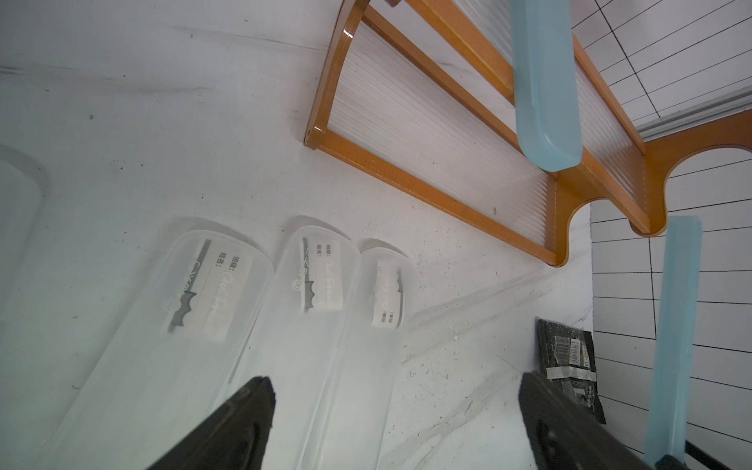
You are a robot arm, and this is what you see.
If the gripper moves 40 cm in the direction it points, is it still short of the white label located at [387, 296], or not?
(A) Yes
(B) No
B
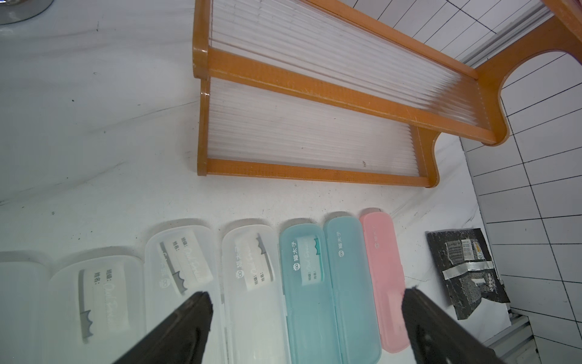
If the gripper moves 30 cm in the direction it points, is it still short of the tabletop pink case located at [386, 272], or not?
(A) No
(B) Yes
A
